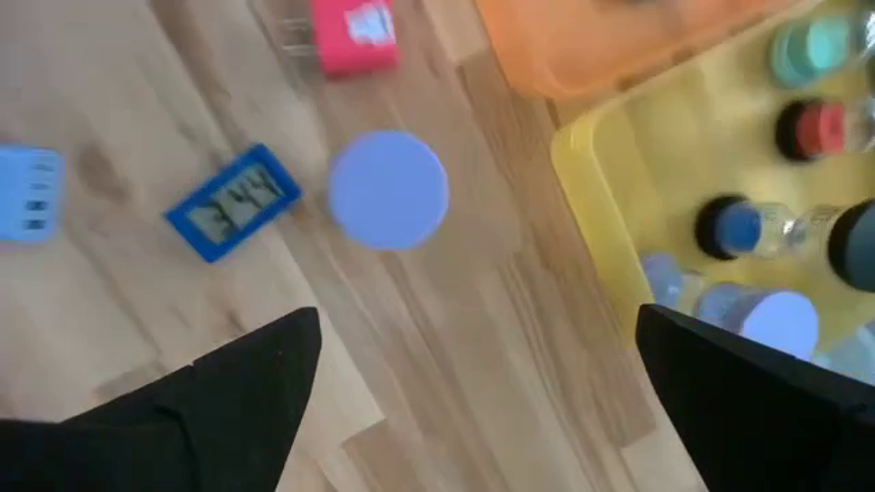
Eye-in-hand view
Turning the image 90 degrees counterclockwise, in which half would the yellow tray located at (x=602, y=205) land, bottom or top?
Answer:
Top.
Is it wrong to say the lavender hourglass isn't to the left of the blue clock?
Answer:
No.
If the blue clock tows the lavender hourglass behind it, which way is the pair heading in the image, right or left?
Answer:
Left.
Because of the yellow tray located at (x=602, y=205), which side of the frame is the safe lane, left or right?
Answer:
Left.
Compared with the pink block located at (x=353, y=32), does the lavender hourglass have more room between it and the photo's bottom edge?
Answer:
No.
